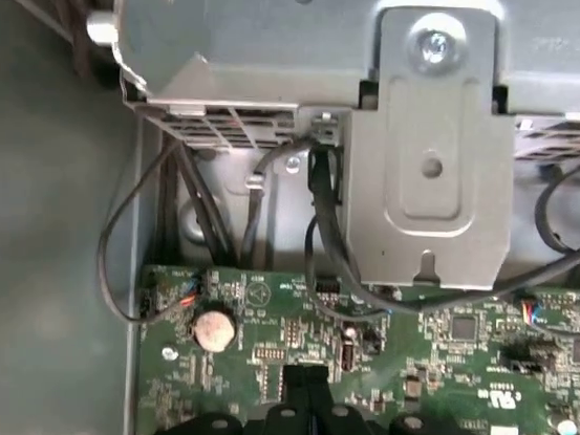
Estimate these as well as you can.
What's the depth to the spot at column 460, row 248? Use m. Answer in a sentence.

Measured from the camera, the spot at column 460, row 248 is 0.125 m away.

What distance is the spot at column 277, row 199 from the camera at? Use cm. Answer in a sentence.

Seen from the camera, the spot at column 277, row 199 lies at a depth of 22.4 cm.

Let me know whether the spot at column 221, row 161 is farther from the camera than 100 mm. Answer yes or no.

Yes.

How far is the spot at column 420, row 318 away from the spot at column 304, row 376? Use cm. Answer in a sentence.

Going straight from the spot at column 420, row 318 to the spot at column 304, row 376 covers 9.1 cm.

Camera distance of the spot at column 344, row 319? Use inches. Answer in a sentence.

The spot at column 344, row 319 sits 8.1 in from the camera.

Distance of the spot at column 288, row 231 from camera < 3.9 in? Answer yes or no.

No.

